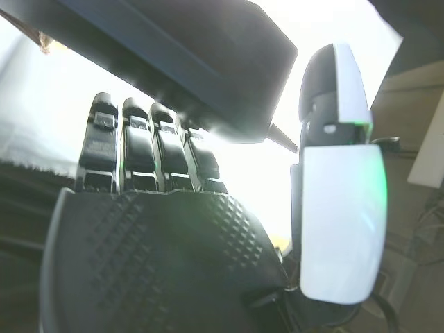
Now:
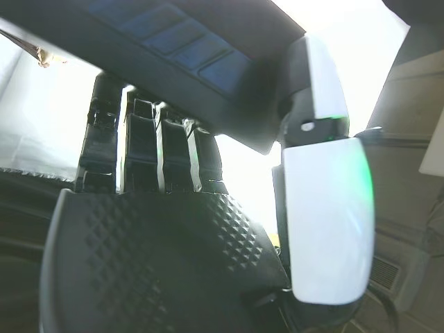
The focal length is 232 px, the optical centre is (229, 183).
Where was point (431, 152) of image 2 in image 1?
[419, 163]
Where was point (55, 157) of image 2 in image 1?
[49, 149]
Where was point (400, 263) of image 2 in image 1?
[388, 271]
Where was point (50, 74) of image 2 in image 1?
[51, 61]
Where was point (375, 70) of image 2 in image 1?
[369, 79]
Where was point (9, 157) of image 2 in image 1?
[1, 147]
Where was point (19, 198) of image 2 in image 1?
[7, 192]
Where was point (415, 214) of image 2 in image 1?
[403, 222]
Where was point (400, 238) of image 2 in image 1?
[388, 247]
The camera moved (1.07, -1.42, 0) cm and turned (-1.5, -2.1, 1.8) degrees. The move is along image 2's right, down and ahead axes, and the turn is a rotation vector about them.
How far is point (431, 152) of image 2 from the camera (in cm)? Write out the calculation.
In image 1: (419, 163)
Lens distortion: too large to triangulate
Estimated depth ≈ 144.4 cm
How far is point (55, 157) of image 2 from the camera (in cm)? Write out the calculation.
In image 1: (49, 149)
Lens distortion: small
Without the rotation = (49, 149) rotated by (1.5, 2.1, -1.8) degrees = (61, 149)
Parallax in y = 149 - 157 = -8 px, too small to triangulate
Estimated depth ≈ 40.2 cm
